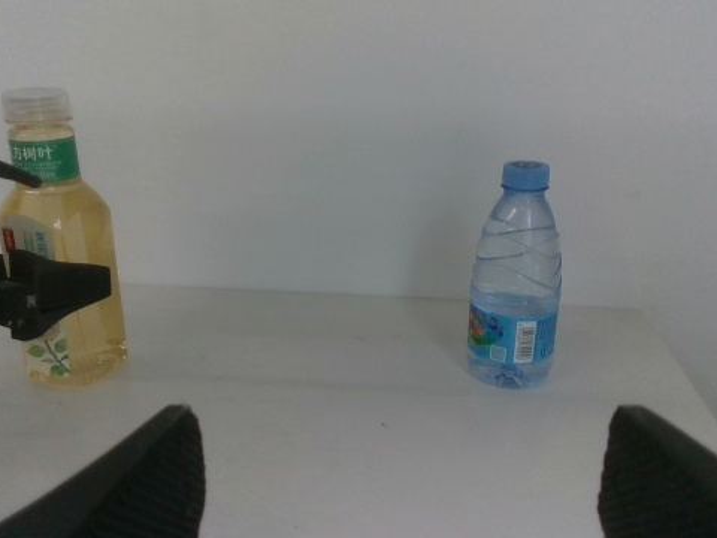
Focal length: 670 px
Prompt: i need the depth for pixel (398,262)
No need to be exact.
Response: Pixel (398,262) has a depth from the camera of 66 centimetres.

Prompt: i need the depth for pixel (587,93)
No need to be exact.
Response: Pixel (587,93) has a depth from the camera of 58 centimetres.

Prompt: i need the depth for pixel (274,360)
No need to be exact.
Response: Pixel (274,360) has a depth from the camera of 54 centimetres.

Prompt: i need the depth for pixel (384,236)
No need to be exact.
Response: Pixel (384,236) has a depth from the camera of 65 centimetres.

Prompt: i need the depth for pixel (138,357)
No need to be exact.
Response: Pixel (138,357) has a depth from the camera of 54 centimetres.

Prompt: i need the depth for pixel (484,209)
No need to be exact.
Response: Pixel (484,209) has a depth from the camera of 63 centimetres.

